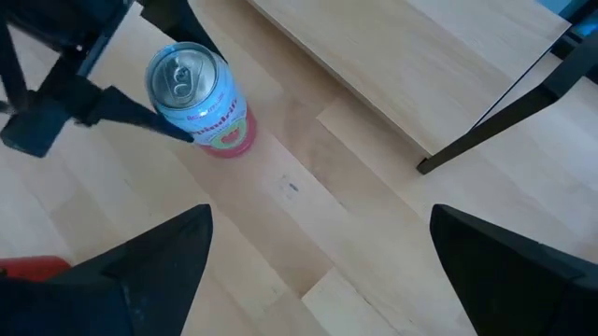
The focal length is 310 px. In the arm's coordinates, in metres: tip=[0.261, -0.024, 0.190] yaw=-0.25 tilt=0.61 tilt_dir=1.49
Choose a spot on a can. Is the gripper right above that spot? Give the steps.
Can: pixel (198, 99)
Going straight down, the gripper lands at: (333, 236)
Gap right in the image ≈ -0.093 m
Gap up in the image ≈ 0.092 m
Image right, in the arm's axes = (cos(yaw), sin(yaw)) = (cos(-0.25), sin(-0.25)) = (0.969, -0.247)
Image up, in the arm's axes = (-sin(yaw), cos(yaw)) = (0.247, 0.969)
Move = gap right * image right + gap up * image up = -0.093 * (0.969, -0.247) + 0.092 * (0.247, 0.969) = (-0.067, 0.112) m
Target = tip + move = (0.261, -0.024) + (-0.067, 0.112) = (0.194, 0.088) m
Length of the move = sqrt((-0.067)^2 + 0.112^2) = 0.131 m
Lined up (within 0.02 m)? 0.131 >= 0.02, so no
